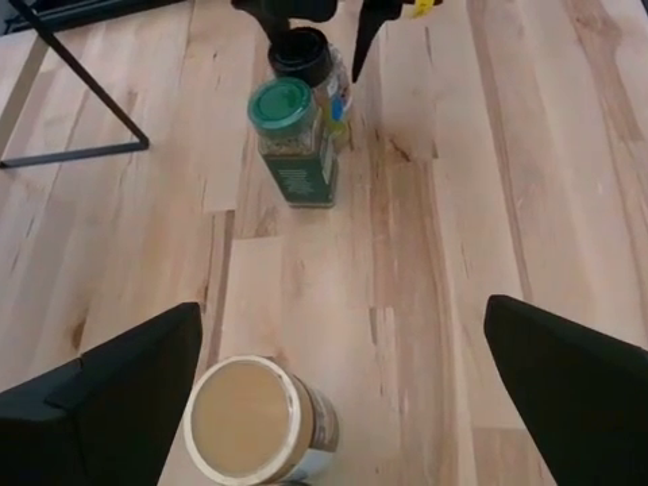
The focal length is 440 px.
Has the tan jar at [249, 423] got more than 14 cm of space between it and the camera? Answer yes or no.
Yes
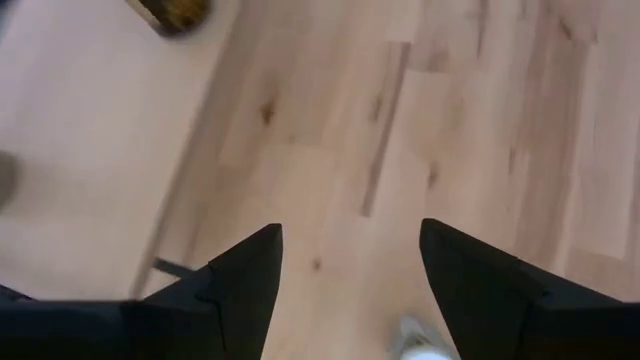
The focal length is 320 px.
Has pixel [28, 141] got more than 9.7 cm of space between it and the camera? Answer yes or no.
Yes
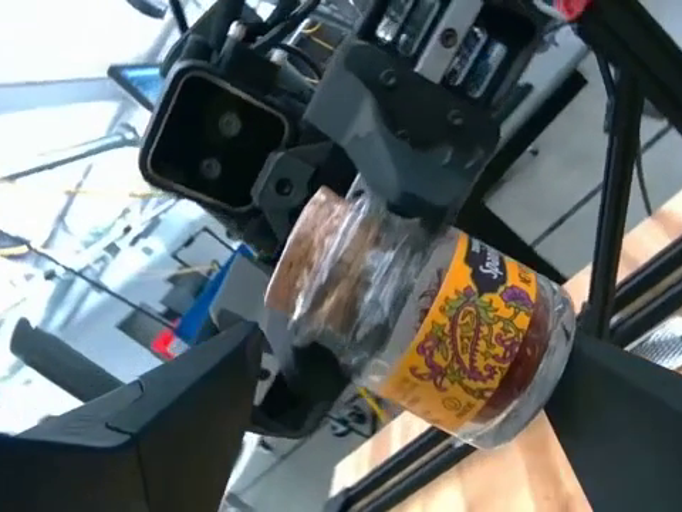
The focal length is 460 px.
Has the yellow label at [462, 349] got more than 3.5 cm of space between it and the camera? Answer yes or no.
Yes
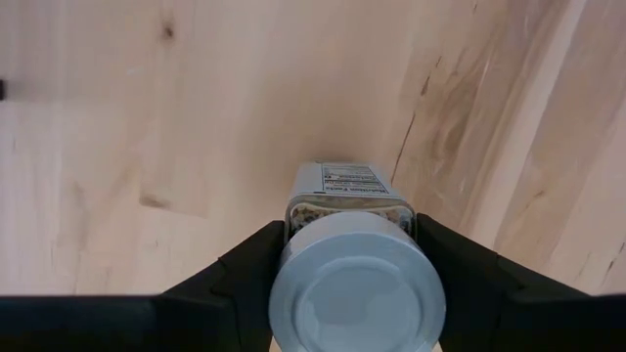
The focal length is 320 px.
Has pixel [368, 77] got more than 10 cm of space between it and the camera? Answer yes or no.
Yes
